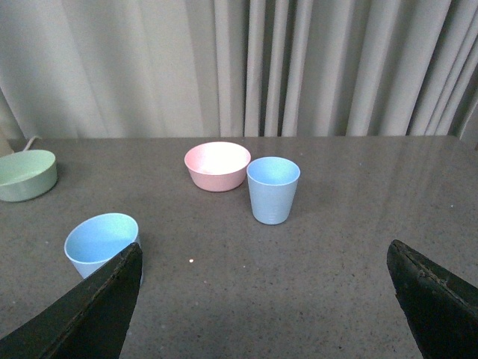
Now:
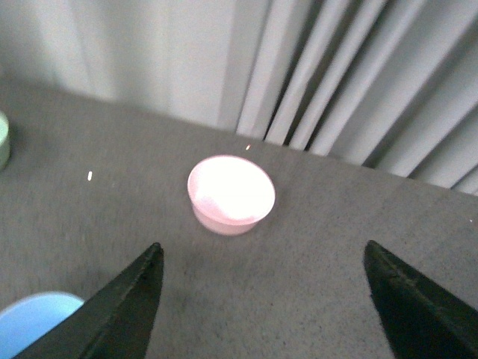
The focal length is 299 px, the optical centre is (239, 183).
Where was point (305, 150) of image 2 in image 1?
[278, 136]
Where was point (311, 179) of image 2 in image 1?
[285, 151]
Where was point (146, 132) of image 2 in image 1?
[151, 149]
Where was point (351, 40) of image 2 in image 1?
[276, 40]
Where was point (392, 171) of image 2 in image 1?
[351, 134]
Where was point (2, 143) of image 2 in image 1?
[52, 166]
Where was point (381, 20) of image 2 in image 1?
[291, 22]
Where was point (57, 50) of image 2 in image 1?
[79, 110]
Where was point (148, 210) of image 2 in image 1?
[160, 189]
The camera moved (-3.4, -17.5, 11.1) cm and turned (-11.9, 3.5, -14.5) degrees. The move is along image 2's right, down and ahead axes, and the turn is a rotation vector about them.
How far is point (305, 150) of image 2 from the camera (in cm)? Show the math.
In image 1: (278, 136)
Lens distortion: small
Without the rotation = (278, 136) rotated by (11.9, -3.5, 14.5) degrees = (280, 80)
Parallax in y = 80 - 150 = -70 px
Pixels from centre = 80 - 183 = -103 px
Depth = (focal length × move down - pixels from centre × move ahead) / parallax = (299 × (-17.5) - (-103) × 11.1) / (-70) = (-5232.5 - (-1143.3)) / (-70) = -4089.2 / (-70) = 58.4 cm
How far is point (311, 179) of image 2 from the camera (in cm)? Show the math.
In image 1: (285, 151)
Lens distortion: small
Without the rotation = (285, 151) rotated by (11.9, -3.5, 14.5) degrees = (283, 98)
Parallax in y = 98 - 179 = -81 px
Pixels from centre = 98 - 183 = -85 px
Depth = (focal length × move down - pixels from centre × move ahead) / parallax = (299 × (-17.5) - (-85) × 11.1) / (-81) = (-5232.5 - (-943.5)) / (-81) = -4289 / (-81) = 53.0 cm
